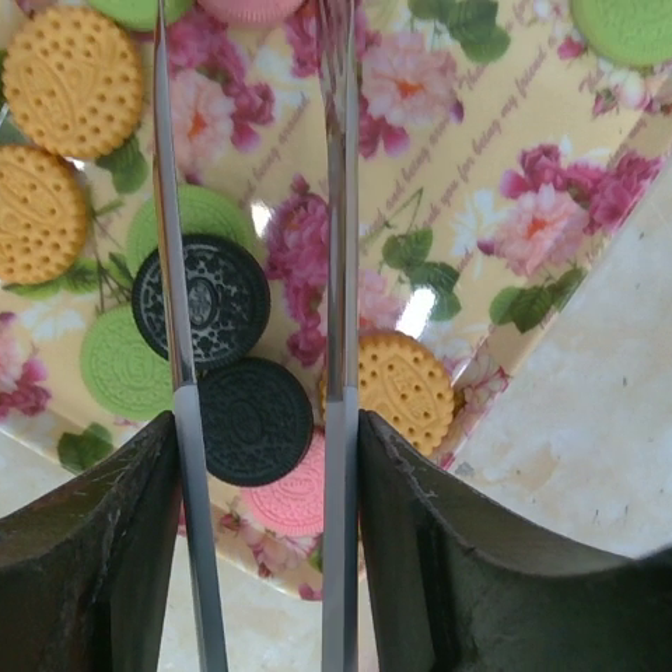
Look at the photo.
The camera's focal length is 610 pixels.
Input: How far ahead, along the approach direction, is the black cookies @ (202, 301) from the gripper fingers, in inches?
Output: Around 2.3 inches
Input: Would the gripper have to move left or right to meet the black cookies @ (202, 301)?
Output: Left
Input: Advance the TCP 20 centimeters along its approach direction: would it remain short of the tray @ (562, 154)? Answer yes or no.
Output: No
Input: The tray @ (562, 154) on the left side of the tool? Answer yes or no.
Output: No
